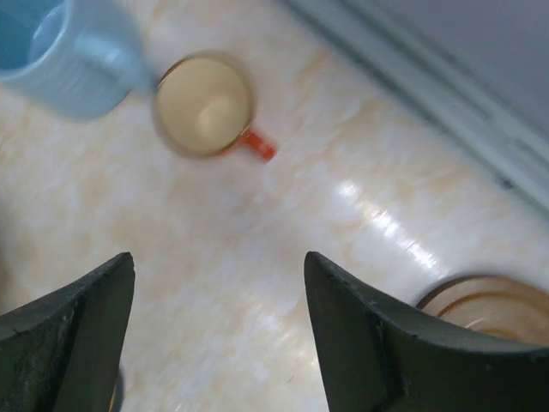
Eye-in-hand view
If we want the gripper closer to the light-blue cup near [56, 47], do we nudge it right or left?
left
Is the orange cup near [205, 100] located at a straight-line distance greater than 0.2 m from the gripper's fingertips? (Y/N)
N
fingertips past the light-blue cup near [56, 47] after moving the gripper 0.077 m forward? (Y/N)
N
